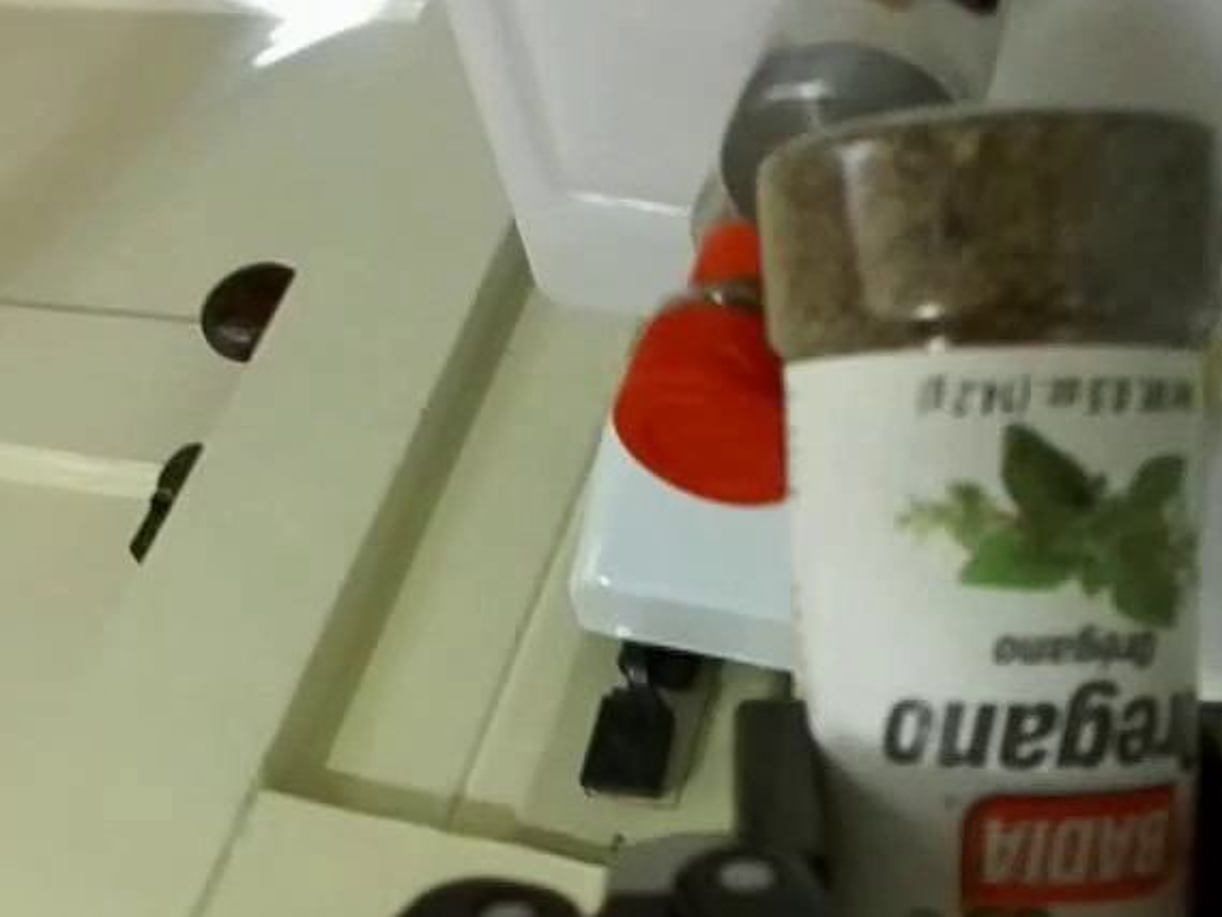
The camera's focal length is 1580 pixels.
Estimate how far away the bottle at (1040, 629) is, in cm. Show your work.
True size ≈ 3.7 cm
Edges: (797, 629), (1195, 629)
Size in the image = 1195 - 797 = 398 px
Depth = focal length × true size / size in the image = 1580 × 3.7 / 398 = 14.7 cm
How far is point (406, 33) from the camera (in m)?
0.958
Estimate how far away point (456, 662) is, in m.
0.590
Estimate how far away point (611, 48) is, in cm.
40.2
